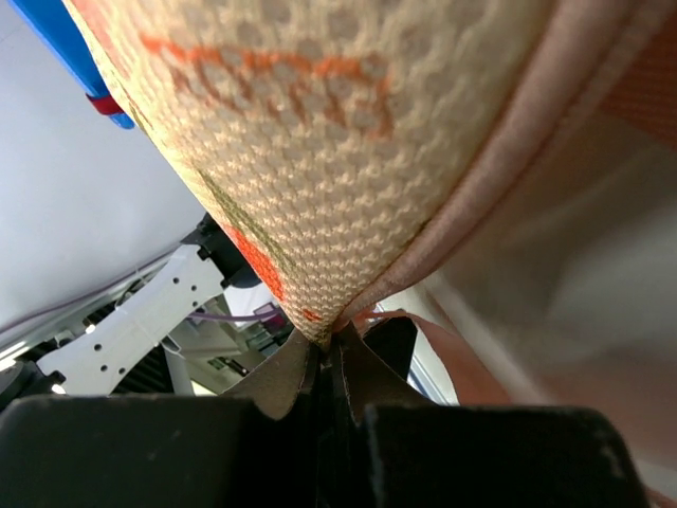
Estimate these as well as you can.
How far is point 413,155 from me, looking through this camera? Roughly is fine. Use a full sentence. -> The distance between the camera and point 413,155 comes out to 0.06 metres.
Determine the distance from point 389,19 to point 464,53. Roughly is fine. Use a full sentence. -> Between point 389,19 and point 464,53, the distance is 0.01 metres.
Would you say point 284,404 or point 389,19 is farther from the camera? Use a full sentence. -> Comparing point 284,404 with point 389,19, the object at greater depth is point 284,404.
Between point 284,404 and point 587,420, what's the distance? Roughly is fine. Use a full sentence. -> Going straight from point 284,404 to point 587,420 covers 0.05 metres.
